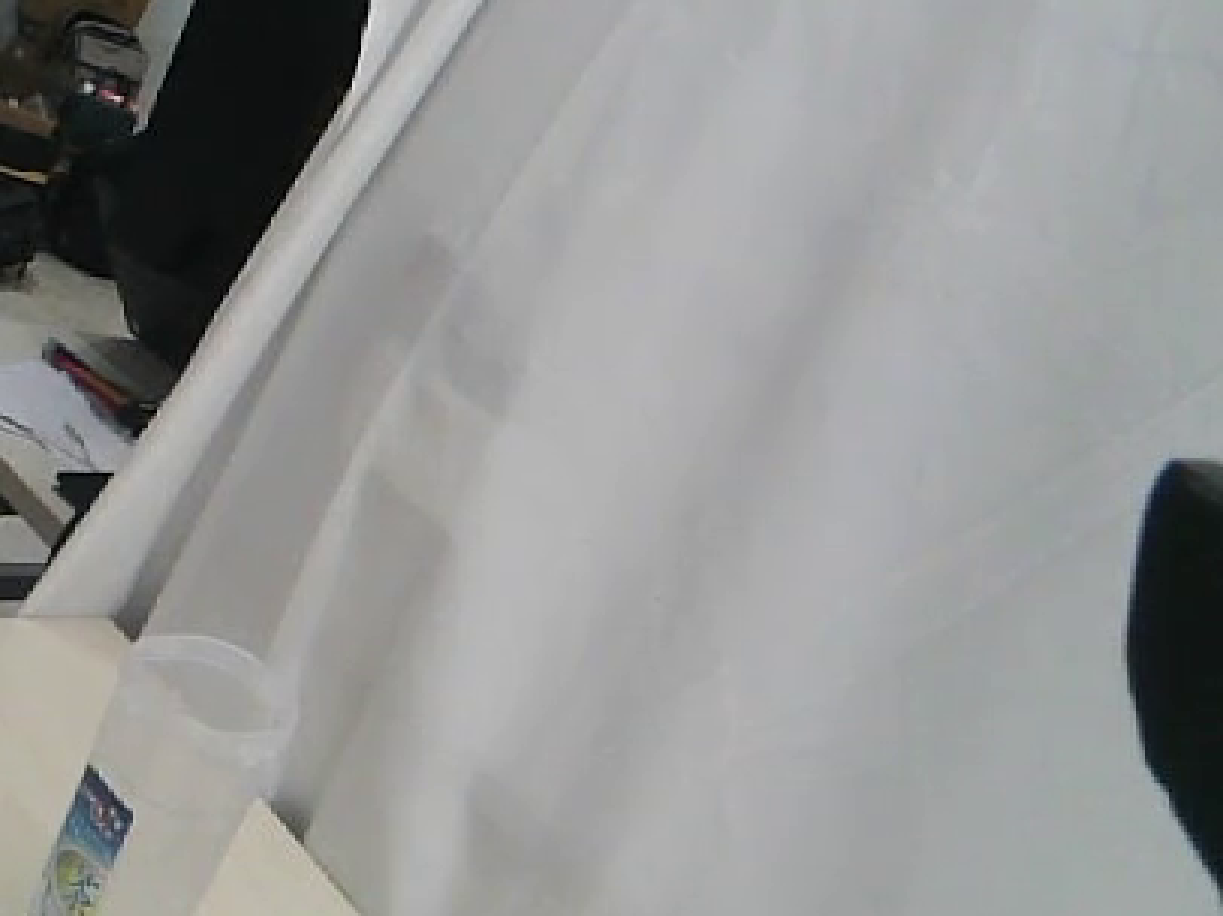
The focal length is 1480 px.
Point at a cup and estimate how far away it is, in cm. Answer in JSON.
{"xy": [197, 727], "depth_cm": 65.1}
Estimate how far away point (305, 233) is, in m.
0.964
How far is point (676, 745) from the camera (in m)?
0.779
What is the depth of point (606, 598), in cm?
81.2
